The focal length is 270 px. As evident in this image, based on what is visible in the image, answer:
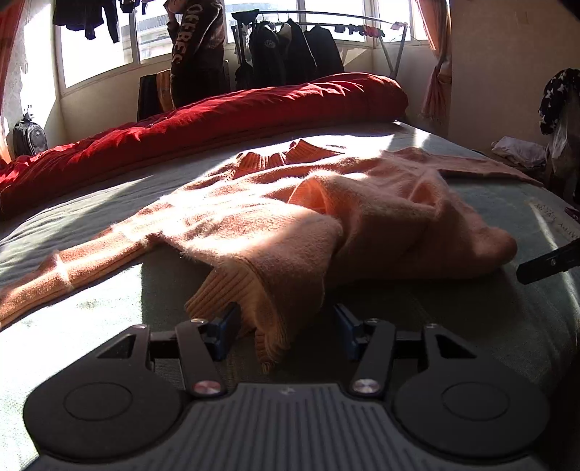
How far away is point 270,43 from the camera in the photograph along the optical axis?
4.249ft

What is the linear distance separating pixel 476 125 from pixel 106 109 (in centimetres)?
298.4

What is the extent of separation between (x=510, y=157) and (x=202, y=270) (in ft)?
4.53

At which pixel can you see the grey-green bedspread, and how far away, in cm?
[109,308], 23.4 cm

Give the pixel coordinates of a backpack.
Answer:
(29, 136)

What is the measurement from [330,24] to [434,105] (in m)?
1.21

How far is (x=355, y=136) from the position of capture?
2.349 ft

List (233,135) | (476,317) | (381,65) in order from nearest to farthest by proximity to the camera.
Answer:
(476,317) → (233,135) → (381,65)

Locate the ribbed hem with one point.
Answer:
(268, 319)

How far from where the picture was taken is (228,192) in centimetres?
41.7

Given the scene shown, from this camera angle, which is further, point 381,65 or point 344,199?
point 381,65

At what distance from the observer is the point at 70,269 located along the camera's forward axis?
0.870ft

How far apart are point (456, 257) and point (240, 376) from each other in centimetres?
20.0

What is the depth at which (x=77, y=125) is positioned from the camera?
1.76 m

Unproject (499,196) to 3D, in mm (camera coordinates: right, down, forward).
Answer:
(396, -90, 382)

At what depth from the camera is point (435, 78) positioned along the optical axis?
1.59 metres

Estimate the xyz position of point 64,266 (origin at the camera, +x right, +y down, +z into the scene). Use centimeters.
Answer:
(-29.6, 2.9, 26.9)

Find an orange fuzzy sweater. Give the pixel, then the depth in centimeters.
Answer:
[276, 217], 19.4 centimeters

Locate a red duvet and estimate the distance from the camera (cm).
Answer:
(225, 120), 73.1 cm

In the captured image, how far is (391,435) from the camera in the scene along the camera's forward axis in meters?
0.04

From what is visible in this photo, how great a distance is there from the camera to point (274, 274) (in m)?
0.13

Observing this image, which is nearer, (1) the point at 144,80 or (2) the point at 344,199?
(2) the point at 344,199
